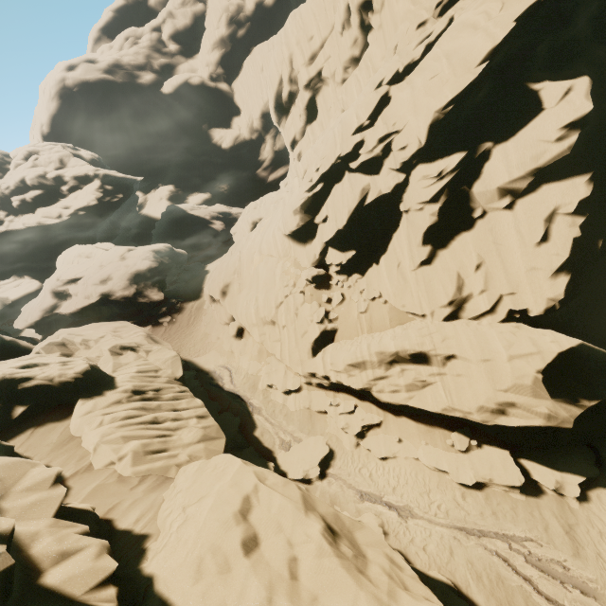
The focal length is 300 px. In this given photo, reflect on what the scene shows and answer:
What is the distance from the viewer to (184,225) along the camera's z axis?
55562 millimetres

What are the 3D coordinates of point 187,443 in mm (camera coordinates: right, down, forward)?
(-4983, 6091, 13125)

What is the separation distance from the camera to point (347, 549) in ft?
27.7

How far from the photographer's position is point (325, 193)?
20.3 metres

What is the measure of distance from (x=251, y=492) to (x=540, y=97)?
56.2ft

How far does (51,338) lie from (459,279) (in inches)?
933

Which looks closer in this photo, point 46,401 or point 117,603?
point 117,603

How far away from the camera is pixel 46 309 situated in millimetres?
32000

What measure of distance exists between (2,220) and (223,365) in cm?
5409

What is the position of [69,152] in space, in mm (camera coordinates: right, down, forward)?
(-40032, -25741, 51969)

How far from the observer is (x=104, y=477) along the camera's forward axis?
35.0 feet

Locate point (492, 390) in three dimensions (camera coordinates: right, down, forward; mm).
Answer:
(7719, 3561, 12320)

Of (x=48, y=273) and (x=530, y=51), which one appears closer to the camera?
(x=530, y=51)

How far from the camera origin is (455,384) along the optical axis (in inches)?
524

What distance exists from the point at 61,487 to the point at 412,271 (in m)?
15.8

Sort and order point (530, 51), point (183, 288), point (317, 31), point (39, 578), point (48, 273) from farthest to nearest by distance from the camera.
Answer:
point (48, 273)
point (183, 288)
point (317, 31)
point (530, 51)
point (39, 578)

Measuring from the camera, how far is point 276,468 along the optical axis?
1489 centimetres

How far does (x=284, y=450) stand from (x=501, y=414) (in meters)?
10.3

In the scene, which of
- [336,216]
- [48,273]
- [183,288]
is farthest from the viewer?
[48,273]

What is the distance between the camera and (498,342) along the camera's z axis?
497 inches

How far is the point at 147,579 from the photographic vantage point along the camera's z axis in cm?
708

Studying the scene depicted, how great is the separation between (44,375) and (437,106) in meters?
21.0

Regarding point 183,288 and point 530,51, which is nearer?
point 530,51
